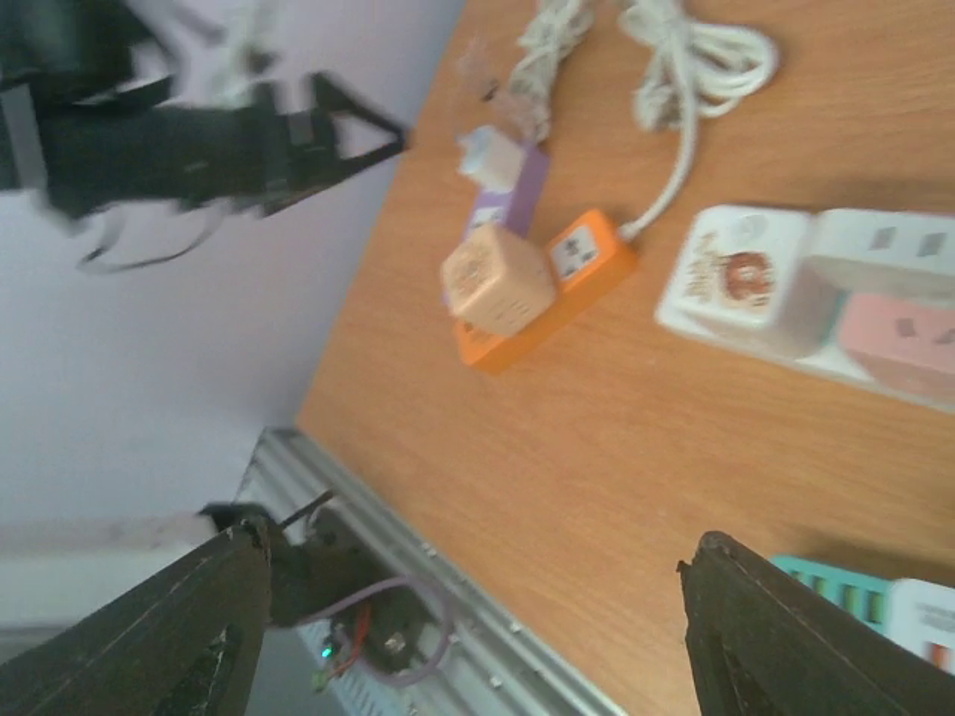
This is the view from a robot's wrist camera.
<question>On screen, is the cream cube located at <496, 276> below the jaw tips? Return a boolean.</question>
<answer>false</answer>
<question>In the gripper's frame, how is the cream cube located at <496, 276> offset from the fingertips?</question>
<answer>0.5 inches to the right, 2.1 inches down and 12.0 inches forward</answer>
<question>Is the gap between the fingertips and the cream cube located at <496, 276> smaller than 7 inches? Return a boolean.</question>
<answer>false</answer>
